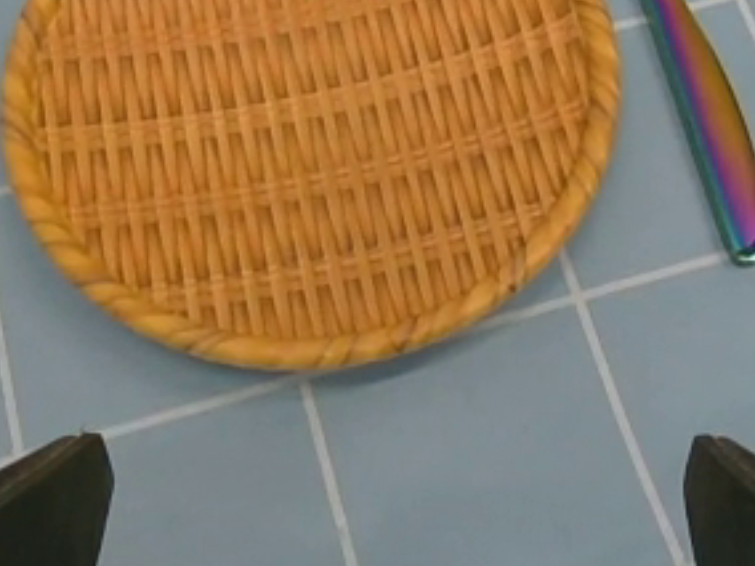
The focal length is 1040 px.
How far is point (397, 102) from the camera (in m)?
0.311
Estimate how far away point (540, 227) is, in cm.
28.4
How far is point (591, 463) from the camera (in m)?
0.285
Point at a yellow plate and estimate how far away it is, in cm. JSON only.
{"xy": [309, 115], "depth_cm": 31.2}
